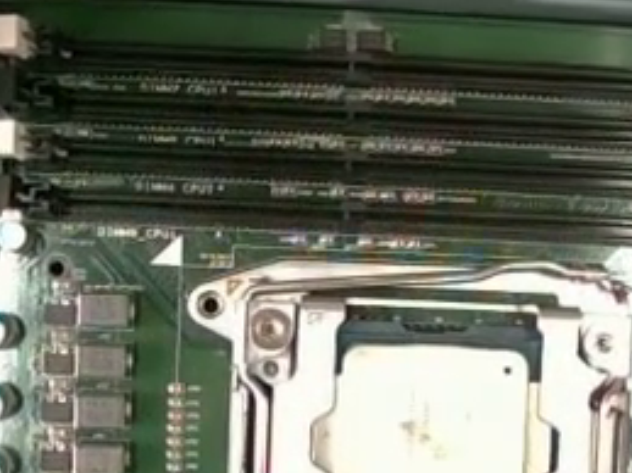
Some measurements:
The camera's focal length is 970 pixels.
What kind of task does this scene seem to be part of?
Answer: It looks like assembling, servicing or inspecting computer hardware.
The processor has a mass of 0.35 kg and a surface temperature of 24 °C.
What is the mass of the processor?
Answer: 0.35 kg
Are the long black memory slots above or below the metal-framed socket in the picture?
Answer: Above
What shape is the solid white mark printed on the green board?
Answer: It is a triangle.
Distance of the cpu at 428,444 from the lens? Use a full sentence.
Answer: In camera coordinates, the cpu at 428,444 has a depth of 19.8 cm.
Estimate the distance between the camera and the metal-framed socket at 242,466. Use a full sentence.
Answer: From the look of it, the metal-framed socket at 242,466 is 19.9 cm from the camera.
